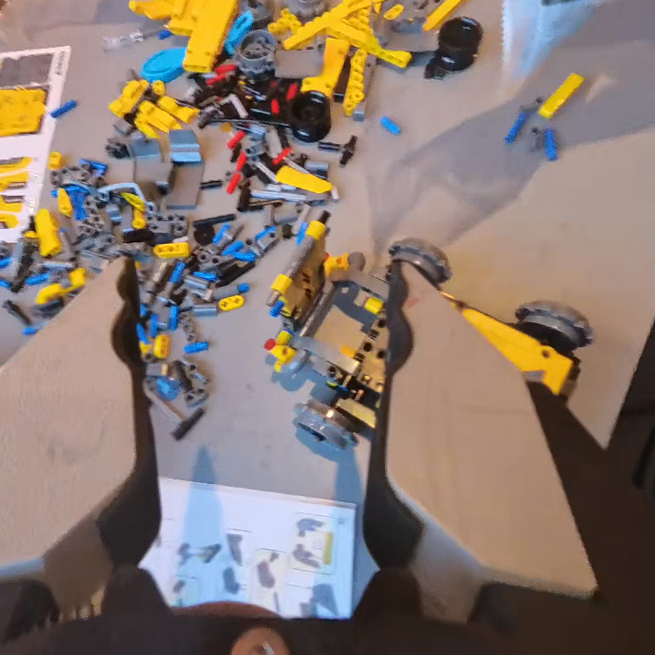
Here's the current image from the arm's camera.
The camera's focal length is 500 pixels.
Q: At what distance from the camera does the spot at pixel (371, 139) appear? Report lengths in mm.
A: 365 millimetres
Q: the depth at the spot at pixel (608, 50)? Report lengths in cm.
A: 37.8 centimetres
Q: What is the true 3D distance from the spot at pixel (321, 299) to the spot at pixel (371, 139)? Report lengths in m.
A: 0.136 metres
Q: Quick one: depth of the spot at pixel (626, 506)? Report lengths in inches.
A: 3.0 inches
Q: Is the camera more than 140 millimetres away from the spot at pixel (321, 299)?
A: yep
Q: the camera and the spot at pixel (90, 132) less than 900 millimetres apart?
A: yep
